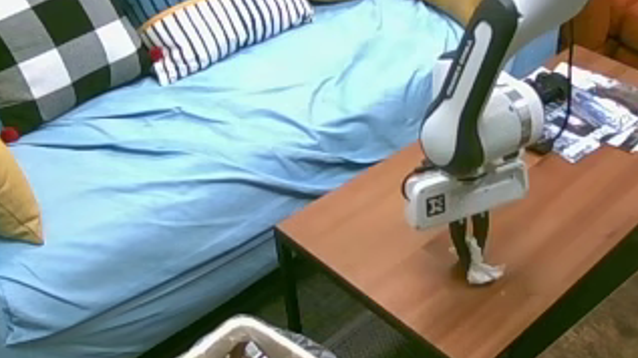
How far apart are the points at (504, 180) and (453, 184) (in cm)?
8.9
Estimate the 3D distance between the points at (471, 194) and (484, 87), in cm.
27.9
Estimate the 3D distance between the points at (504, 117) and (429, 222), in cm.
22.9
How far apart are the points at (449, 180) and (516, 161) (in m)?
0.109
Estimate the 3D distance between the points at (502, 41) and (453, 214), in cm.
35.2
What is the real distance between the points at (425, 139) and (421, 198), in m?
0.145
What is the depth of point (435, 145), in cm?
101.3
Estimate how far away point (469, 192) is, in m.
1.189
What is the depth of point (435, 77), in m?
1.112
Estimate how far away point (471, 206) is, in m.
1.197
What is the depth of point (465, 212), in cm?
119.5
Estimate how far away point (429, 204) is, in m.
1.160
